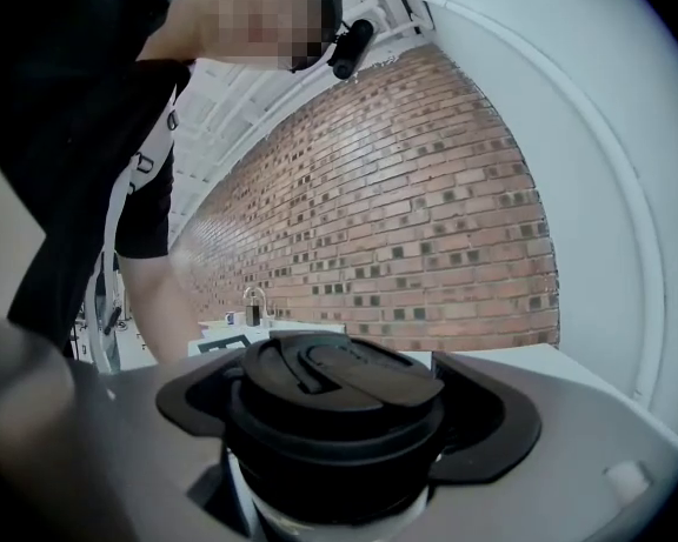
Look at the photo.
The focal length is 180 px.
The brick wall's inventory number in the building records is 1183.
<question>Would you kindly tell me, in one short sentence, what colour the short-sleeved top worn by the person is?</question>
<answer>The top is black.</answer>
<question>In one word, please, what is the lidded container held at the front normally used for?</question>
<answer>Drinking</answer>
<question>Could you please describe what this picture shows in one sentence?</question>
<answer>A wide-angle view shows a gripper around a container with a black lid, with a person in dark clothing leaning over from the left and a brick wall behind.</answer>
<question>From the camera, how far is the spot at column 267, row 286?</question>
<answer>Approx. 1.115 m.</answer>
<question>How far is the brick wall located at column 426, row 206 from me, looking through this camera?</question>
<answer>Approx. 0.625 m.</answer>
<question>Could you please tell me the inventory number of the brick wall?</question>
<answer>It is 1183.</answer>
